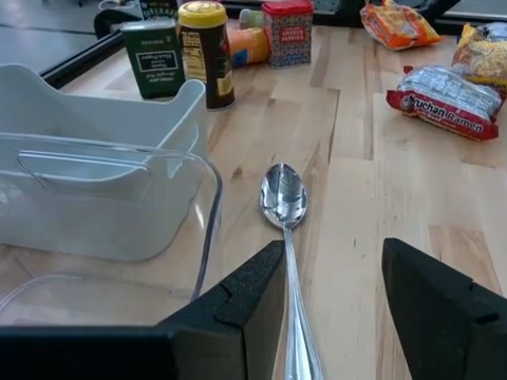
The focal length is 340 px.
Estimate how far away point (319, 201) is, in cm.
29.5
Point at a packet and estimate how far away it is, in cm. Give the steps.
Location: (435, 96)
Opposite edges: (400, 81), (494, 117)
Size in pixels = √((494 − 400)² + (117 − 81)²) = 101 px
True size ≈ 10.8 cm
Depth = focal length × true size ÷ size in pixels = 340 × 10.8 ÷ 101 = 36.4 cm
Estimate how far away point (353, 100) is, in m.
0.434
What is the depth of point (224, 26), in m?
0.364
